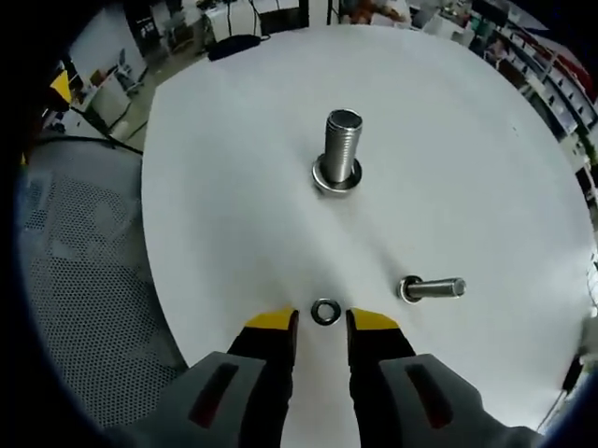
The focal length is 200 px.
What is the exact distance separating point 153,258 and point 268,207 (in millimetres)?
122

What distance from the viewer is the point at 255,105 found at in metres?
0.19

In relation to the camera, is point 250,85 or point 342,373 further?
point 250,85

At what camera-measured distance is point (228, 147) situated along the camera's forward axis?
172 millimetres

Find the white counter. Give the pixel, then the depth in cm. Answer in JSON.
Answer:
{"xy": [233, 186], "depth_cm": 15.7}

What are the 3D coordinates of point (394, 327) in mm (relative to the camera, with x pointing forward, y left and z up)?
(84, -42, -52)

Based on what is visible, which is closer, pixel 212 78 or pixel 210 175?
pixel 210 175

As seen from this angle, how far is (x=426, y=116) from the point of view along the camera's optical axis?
18.7 cm

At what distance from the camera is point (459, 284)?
0.07 m

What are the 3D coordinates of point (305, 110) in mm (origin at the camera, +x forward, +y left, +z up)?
(186, 7, 121)

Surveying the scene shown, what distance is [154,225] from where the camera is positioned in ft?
0.49

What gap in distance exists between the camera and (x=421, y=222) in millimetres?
144

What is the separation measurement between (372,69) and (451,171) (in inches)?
7.83

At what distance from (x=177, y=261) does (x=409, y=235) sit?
192 mm

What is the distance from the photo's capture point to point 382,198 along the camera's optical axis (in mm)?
151

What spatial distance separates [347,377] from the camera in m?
0.11

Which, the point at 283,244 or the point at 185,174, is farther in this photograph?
the point at 185,174

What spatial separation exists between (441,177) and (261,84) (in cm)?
24.4
